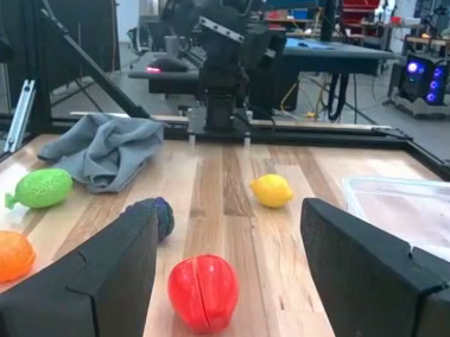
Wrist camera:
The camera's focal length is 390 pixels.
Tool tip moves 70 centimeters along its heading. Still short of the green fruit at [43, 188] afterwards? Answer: No.
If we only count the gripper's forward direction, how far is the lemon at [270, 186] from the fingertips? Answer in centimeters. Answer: ~35.5 centimeters.
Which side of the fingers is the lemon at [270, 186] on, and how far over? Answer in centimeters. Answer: Right 8.8 centimeters.
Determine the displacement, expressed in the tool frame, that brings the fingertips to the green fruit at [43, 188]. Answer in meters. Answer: Left 0.197 meters, down 0.159 meters, forward 0.332 meters.
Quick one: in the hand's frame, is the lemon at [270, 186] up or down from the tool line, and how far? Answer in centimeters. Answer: Down 16.8 centimeters.
